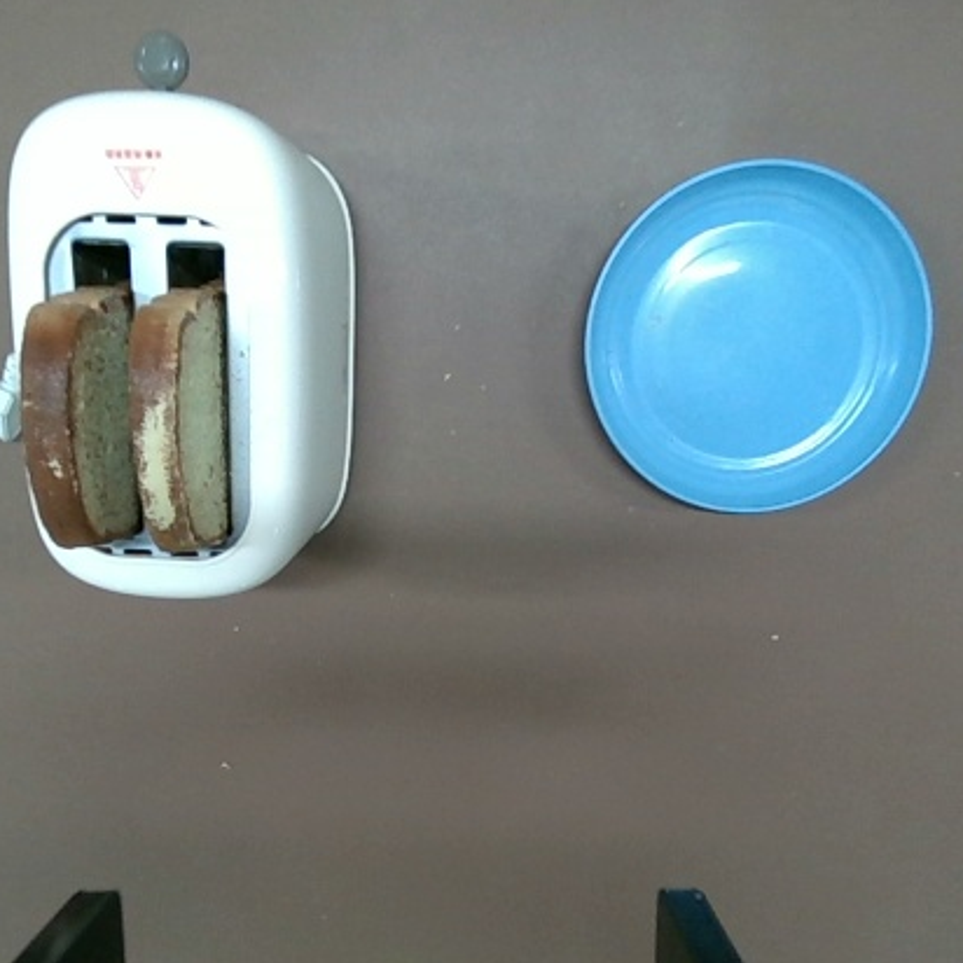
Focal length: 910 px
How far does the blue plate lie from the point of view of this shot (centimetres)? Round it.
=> 53
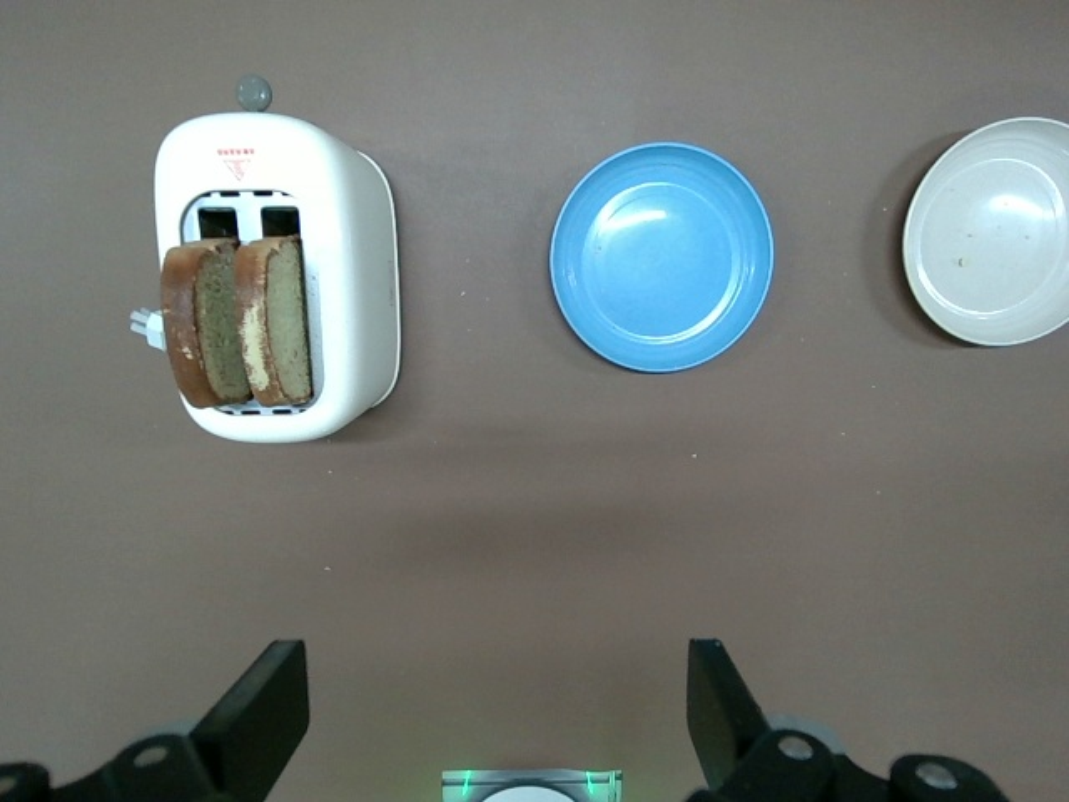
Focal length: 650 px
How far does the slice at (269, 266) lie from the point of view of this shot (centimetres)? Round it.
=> 38
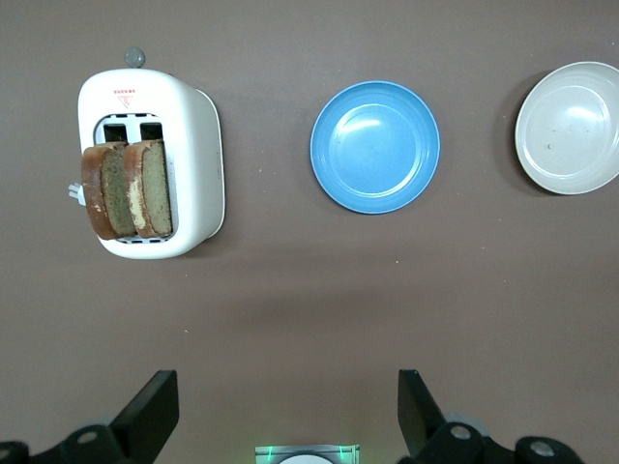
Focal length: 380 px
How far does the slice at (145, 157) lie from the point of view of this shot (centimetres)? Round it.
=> 38
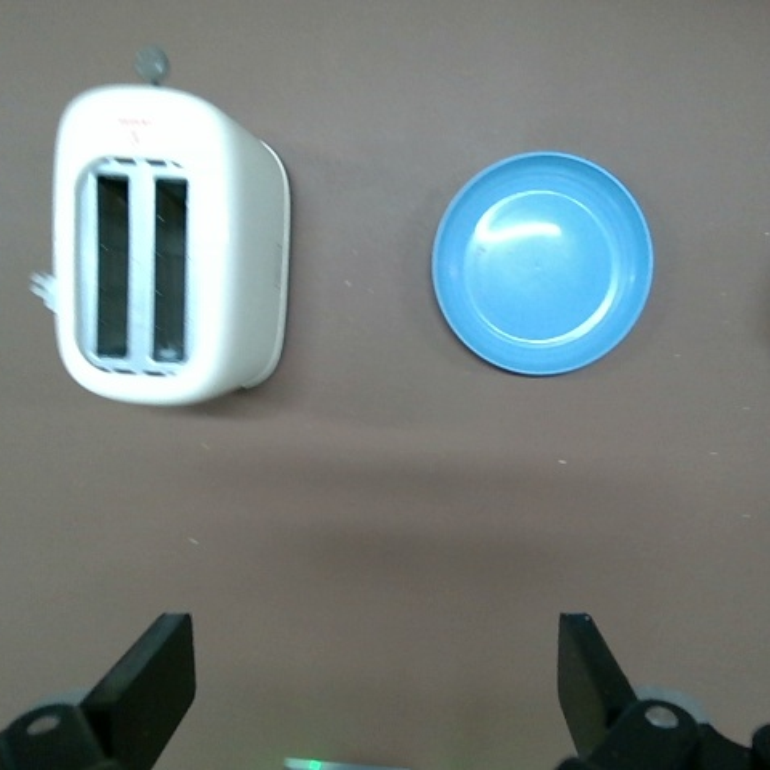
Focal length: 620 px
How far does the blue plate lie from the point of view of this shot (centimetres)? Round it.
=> 57
